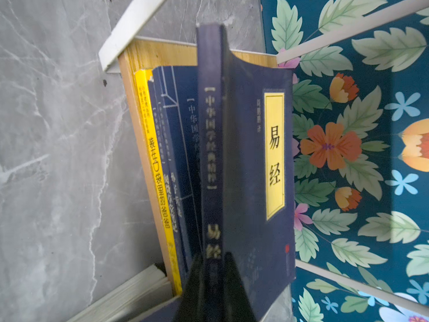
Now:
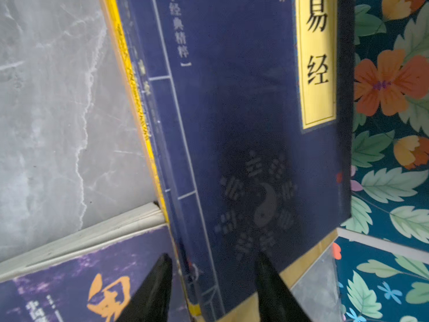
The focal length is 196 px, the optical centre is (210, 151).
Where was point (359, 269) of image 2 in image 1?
[308, 286]
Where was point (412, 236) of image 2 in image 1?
[345, 261]
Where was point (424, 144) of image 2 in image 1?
[354, 194]
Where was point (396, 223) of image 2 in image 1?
[335, 251]
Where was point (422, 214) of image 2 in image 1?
[352, 245]
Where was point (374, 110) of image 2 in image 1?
[322, 164]
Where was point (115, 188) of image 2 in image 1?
[122, 258]
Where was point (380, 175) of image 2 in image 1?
[325, 214]
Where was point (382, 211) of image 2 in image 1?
[326, 241]
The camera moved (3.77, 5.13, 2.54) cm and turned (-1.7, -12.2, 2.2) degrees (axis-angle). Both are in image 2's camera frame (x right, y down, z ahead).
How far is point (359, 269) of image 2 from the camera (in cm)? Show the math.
In image 1: (308, 286)
Lens distortion: small, but non-square pixels can throw off triangulation
Depth by eye ≈ 32.5 cm
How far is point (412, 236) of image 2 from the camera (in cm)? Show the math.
In image 1: (345, 261)
Lens distortion: small, but non-square pixels can throw off triangulation
Depth by eye ≈ 25.7 cm
